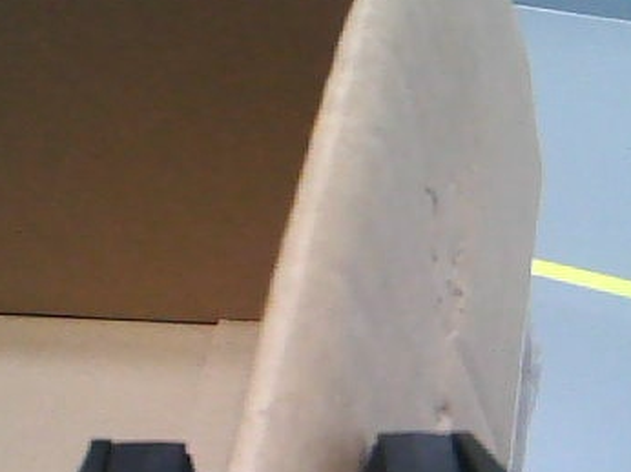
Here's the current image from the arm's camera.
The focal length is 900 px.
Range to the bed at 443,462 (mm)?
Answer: The camera can't see the bed from here.
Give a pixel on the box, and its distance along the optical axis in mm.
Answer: 17,81, 262 millimetres
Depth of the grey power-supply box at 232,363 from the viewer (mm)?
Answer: I'd need a view that shows the grey power-supply box, and this one doesn't.
